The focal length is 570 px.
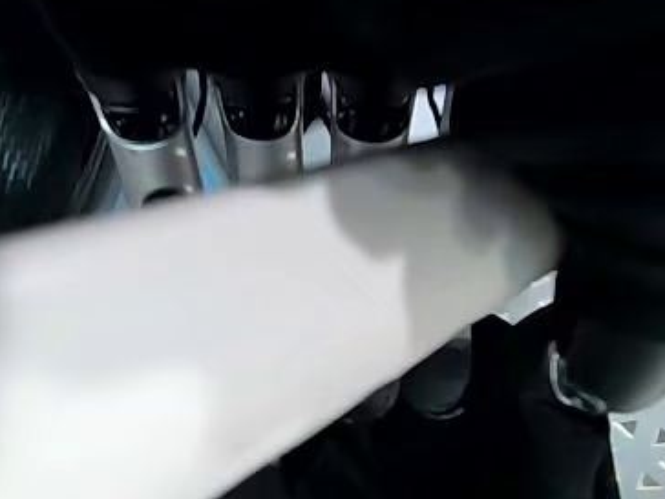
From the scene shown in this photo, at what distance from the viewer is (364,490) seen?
0.143 m

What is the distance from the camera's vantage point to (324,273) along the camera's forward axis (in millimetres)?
72

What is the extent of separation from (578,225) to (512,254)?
0.47 inches

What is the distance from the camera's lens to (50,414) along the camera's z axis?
2.06 inches

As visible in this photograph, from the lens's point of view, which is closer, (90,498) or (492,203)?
(90,498)

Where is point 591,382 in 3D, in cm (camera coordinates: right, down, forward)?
(4.7, 2.4, 10.2)

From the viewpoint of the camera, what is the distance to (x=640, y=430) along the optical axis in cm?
18.5

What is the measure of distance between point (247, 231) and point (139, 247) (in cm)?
1.3

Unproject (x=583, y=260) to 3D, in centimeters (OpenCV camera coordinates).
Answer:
(3.6, 0.2, 8.4)

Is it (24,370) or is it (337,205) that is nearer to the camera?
(24,370)

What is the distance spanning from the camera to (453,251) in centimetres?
8.5

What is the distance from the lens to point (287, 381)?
0.219 ft

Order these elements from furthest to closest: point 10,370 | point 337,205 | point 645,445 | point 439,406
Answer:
point 645,445 > point 439,406 > point 337,205 > point 10,370

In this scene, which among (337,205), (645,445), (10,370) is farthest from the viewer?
(645,445)

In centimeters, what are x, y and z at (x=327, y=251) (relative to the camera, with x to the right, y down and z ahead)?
(-0.1, 0.0, 7.3)

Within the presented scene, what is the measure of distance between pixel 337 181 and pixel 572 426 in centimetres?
9.5

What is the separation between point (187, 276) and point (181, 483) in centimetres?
2.2

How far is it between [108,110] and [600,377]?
9.5cm

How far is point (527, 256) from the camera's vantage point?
0.093m

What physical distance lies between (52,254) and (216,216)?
0.058 ft

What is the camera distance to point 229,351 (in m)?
0.063

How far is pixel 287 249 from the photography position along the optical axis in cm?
7.0
